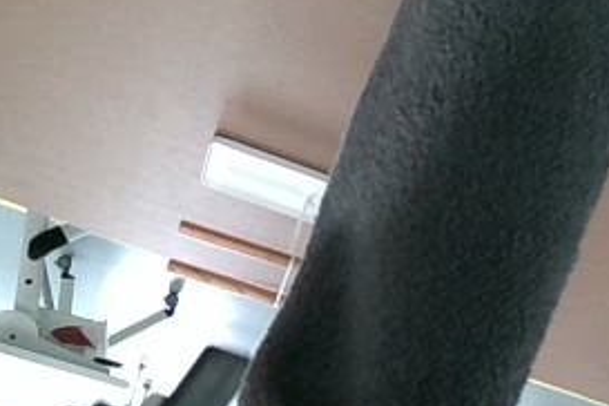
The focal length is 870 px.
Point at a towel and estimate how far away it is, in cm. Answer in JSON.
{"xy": [391, 366], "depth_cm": 16.0}
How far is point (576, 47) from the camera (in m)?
0.178
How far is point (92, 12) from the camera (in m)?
0.762
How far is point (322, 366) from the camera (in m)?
0.166
